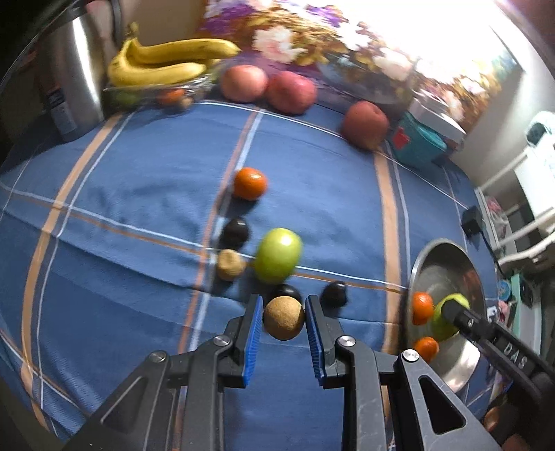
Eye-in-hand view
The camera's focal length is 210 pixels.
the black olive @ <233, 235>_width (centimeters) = 2.3
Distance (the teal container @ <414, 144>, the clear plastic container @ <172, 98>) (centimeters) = 39.7
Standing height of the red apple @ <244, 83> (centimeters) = 5.3
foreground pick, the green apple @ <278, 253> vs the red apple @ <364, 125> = green apple
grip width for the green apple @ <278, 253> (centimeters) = 3.4
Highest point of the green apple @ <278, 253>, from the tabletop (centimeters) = 3.2
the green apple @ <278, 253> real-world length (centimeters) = 4.9
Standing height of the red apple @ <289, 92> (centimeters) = 5.5
